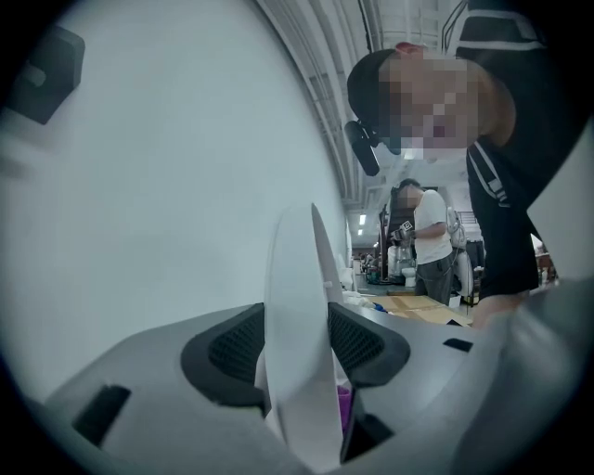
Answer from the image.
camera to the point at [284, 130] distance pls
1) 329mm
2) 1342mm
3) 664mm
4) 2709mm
3)
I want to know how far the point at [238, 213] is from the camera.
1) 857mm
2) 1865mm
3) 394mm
3)
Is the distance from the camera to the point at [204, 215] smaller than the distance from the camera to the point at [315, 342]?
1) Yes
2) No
2)
